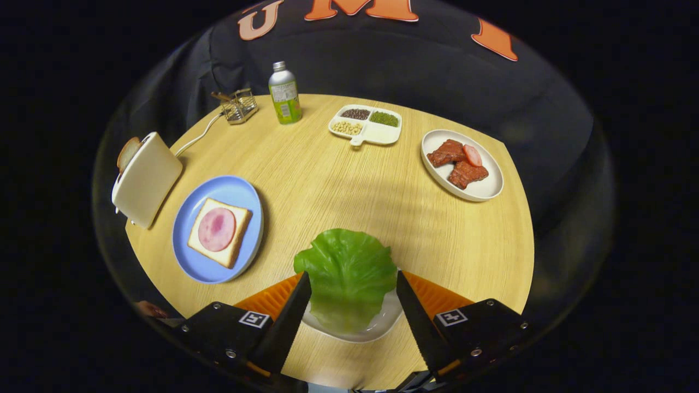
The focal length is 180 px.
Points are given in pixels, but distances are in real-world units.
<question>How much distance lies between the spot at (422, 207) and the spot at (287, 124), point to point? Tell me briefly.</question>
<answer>~39.0 cm</answer>
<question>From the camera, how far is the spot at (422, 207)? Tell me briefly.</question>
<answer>Approximately 27.5 cm.</answer>
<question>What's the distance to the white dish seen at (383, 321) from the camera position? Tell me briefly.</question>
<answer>It's 18.2 cm away.</answer>
